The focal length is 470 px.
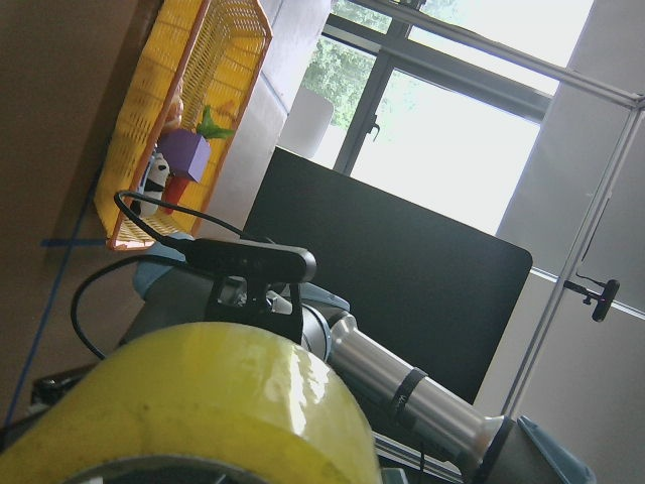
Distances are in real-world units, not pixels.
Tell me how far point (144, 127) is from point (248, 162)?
655 millimetres

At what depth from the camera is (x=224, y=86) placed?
0.83 meters

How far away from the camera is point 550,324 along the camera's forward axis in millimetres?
1327

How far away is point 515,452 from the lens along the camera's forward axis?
60.3 cm

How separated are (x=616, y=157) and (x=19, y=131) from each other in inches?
54.67

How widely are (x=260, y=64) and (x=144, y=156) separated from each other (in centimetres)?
35.9

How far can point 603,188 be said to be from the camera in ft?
4.25

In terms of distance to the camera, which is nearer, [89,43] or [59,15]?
[59,15]

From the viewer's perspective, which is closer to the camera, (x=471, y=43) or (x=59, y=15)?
(x=59, y=15)

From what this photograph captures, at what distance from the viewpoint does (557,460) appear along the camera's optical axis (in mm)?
585

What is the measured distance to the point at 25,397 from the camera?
0.66 m

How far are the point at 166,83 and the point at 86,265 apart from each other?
0.29 metres

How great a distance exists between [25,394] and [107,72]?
0.46 metres

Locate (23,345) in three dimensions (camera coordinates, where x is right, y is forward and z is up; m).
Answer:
(-0.392, 0.611, -0.132)

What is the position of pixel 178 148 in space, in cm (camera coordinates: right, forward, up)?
(-21.6, 70.2, 14.4)

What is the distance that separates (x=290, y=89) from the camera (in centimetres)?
133.5

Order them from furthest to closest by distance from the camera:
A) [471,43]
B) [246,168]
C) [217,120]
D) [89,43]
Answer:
[471,43], [246,168], [217,120], [89,43]

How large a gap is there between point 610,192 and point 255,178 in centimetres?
99.3

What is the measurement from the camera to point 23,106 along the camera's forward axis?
458mm

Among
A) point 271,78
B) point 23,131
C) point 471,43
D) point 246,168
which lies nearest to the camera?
point 23,131

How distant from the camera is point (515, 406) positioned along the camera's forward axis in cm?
133.9

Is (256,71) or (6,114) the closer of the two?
(6,114)

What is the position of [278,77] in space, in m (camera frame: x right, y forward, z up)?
(-0.112, 1.183, 0.423)
